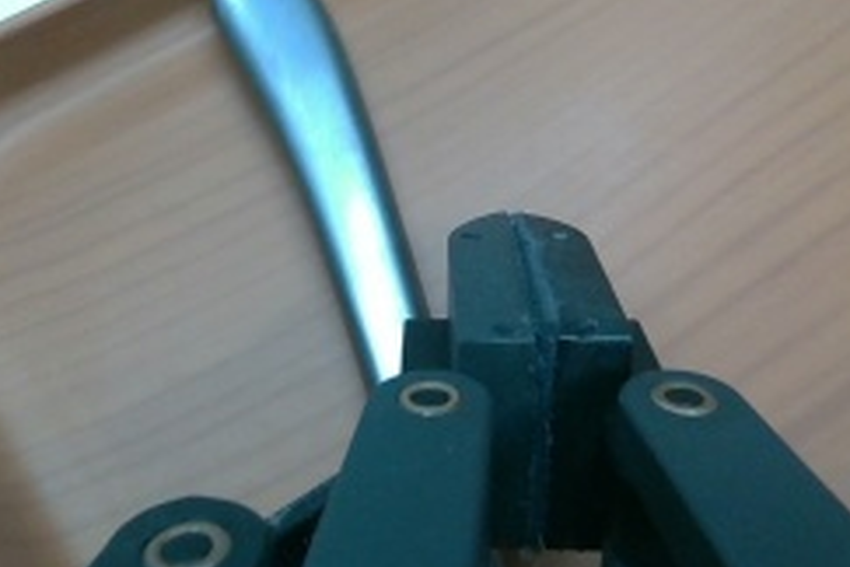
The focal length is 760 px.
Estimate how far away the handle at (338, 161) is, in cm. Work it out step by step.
Physical size ≈ 1.3 cm
Endpoints: (302, 177), (376, 146)
Size in the image = sqrt((376 - 302)^2 + (177 - 146)^2) = 80 px
Distance from the camera = focal length * physical size / size in the image = 760 * 1.3 / 80 = 12.3 cm
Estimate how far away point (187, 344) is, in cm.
11.0
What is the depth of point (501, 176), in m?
0.12
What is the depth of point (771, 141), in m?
0.13
